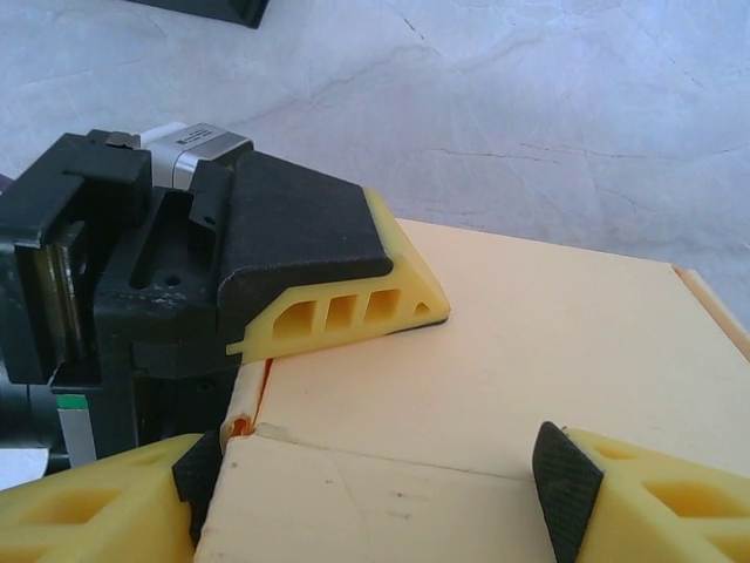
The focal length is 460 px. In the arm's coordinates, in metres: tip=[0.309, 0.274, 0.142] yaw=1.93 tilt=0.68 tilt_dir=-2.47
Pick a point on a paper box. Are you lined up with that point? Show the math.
Paper box: pixel (551, 340)
Going straight down, the gripper lands at: (376, 456)
Offset right in the picture ~ 0.039 m
Offset up in the picture ~ 0.025 m
Picture right, in the arm's axes = (cos(yaw), sin(yaw)) = (cos(1.93), sin(1.93)) = (-0.352, 0.936)
Picture up, in the arm's axes = (-sin(yaw), cos(yaw)) = (-0.936, -0.352)
Move = offset right * picture right + offset up * picture up = 0.039 * (-0.352, 0.936) + 0.025 * (-0.936, -0.352) = (-0.037, 0.028) m
Goal = tip + move = (0.309, 0.274) + (-0.037, 0.028) = (0.272, 0.302) m
Length of the move = sqrt((-0.037)**2 + 0.028**2) = 0.046 m
Lined up (within 0.02 m)? 0.046 >= 0.02, so no
